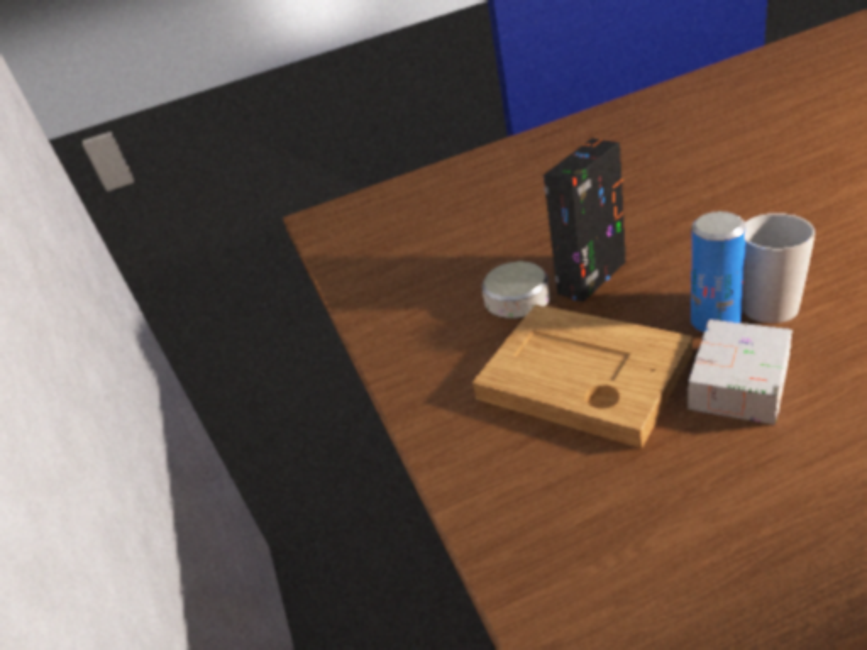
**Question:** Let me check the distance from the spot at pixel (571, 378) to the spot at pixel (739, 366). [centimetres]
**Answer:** Roughly 17 cm

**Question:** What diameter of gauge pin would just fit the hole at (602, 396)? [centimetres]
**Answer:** Roughly 4 cm

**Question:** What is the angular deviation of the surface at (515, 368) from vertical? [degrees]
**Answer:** Roughly 89 degrees

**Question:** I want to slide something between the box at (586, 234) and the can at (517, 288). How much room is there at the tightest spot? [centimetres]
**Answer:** Roughly 1 cm

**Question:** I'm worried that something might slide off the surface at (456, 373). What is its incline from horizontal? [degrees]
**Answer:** Roughly 0 degrees

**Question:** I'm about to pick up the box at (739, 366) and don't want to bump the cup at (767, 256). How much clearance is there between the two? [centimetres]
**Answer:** Roughly 5 cm

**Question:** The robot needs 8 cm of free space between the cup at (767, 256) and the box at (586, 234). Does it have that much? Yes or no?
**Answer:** Yes

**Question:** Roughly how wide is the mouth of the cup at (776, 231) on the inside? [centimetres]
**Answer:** Roughly 7 cm

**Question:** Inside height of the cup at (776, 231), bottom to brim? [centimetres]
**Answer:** Roughly 10 cm

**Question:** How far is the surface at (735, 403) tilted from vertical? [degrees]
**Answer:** Roughly 0 degrees

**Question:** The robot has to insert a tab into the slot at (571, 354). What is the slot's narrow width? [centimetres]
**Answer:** Roughly 5 cm

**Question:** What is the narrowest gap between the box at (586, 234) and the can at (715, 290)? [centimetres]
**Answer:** Roughly 13 cm

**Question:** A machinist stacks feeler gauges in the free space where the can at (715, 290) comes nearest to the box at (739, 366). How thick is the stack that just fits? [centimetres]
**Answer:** Roughly 2 cm

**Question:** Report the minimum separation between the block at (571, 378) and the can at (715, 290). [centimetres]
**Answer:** Roughly 3 cm

